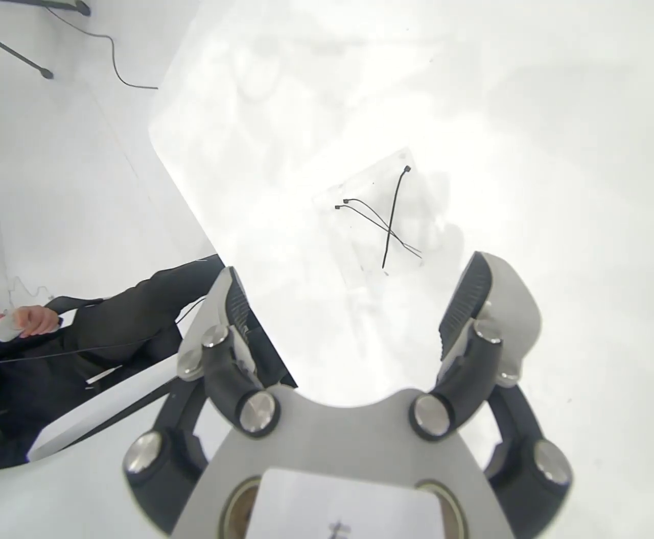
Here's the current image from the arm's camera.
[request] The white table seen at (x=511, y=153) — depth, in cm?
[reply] 17.8
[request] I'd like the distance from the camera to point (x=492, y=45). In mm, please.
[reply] 171
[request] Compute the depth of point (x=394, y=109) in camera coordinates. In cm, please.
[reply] 20.4
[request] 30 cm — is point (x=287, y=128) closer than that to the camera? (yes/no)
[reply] Yes.
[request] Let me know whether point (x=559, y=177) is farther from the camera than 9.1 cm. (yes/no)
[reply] Yes.
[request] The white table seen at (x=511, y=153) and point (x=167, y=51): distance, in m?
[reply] 1.711
